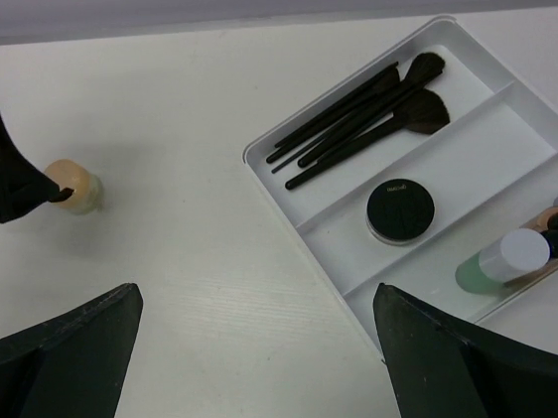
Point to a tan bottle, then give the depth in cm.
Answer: column 545, row 217, 32.0 centimeters
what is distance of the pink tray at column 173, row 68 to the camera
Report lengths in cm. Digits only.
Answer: Can't see any pink tray
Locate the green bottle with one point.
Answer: column 495, row 264
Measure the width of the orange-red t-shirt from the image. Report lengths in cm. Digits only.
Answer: Not in this picture
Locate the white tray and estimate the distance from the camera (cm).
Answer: column 338, row 269, 39.8 centimeters
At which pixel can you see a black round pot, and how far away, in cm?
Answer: column 399, row 210, 37.3 centimeters
